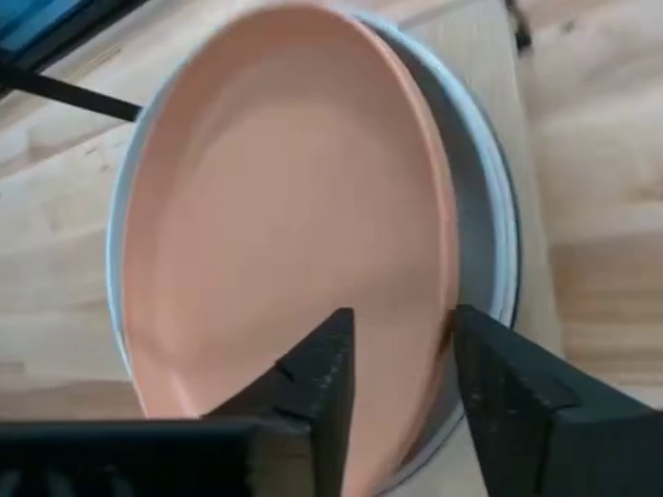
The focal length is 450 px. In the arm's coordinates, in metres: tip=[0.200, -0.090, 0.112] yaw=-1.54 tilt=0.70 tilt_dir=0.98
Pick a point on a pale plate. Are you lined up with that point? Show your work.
Pale plate: at (485, 236)
Going straight down, the gripper lands at: (529, 293)
Gap right in the image: about 0.011 m, ignoring height (the point only appears left of the landing spot because of the viewpoint)
Gap up in the image: about 0.023 m
Image right, in the arm's axes = (cos(yaw), sin(yaw)) = (cos(-1.54), sin(-1.54)) = (0.031, -1.000)
Image up, in the arm's axes = (-sin(yaw), cos(yaw)) = (1.000, 0.031)
Move = gap right * image right + gap up * image up = 0.011 * (0.031, -1.000) + 0.023 * (1.000, 0.031) = (0.023, -0.010) m
Goal = tip + move = (0.200, -0.090) + (0.023, -0.010) = (0.223, -0.100) m
Length of the move = sqrt(0.023^2 + (-0.010)^2) = 0.025 m
Lined up (within 0.02 m)? 0.025 >= 0.02, so no
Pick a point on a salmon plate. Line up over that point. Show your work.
Salmon plate: at (285, 207)
Going straight down, the gripper lands at: (529, 293)
Gap right in the image: about -0.076 m
Gap up in the image: about 0.036 m
Image right, in the arm's axes = (cos(yaw), sin(yaw)) = (cos(-1.54), sin(-1.54)) = (0.031, -1.000)
Image up, in the arm's axes = (-sin(yaw), cos(yaw)) = (1.000, 0.031)
Move = gap right * image right + gap up * image up = -0.076 * (0.031, -1.000) + 0.036 * (1.000, 0.031) = (0.034, 0.077) m
Goal = tip + move = (0.200, -0.090) + (0.034, 0.077) = (0.234, -0.013) m
Length of the move = sqrt(0.034^2 + 0.077^2) = 0.084 m
Lined up already (within 0.02 m)? 0.084 >= 0.02, so no
